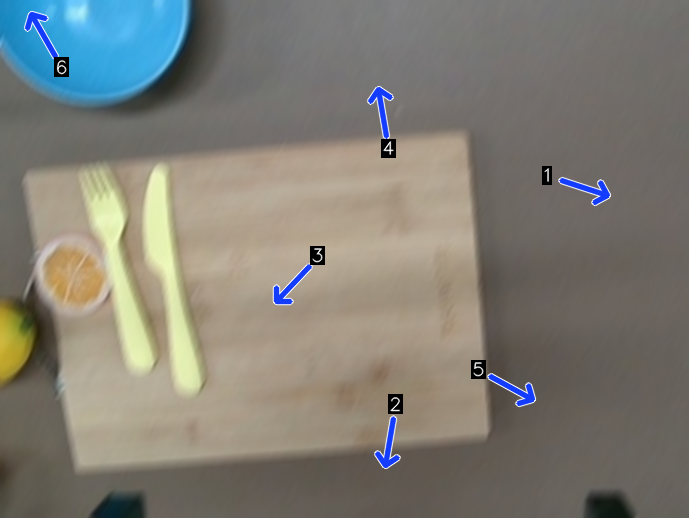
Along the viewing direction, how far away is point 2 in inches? 23.8
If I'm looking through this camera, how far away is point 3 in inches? 22.6
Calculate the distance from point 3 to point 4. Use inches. 6.9
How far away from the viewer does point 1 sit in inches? 21.6
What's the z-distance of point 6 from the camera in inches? 20.8
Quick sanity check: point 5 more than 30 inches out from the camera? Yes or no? No.
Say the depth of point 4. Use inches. 21.6
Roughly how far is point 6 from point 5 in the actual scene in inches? 18.2
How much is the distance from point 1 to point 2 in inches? 10.9
